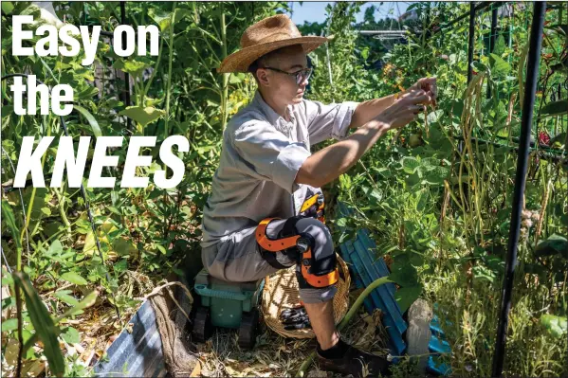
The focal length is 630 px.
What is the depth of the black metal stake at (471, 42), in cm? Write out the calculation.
Opposite edges: (473, 1), (469, 82)
Physical size ≈ 28.8 cm
Apparent size = √((473 - 469)² + (82 - 1)²) = 81 px
Distance = focal length × physical size / apparent size = 630 × 28.8 / 81 = 224.0 cm
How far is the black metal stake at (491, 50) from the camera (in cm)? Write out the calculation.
Opposite edges: (496, 2), (488, 98)
Physical size ≈ 37.9 cm
Apparent size = √((496 - 488)² + (98 - 2)²) = 96 px
Distance = focal length × physical size / apparent size = 630 × 37.9 / 96 = 248.7 cm
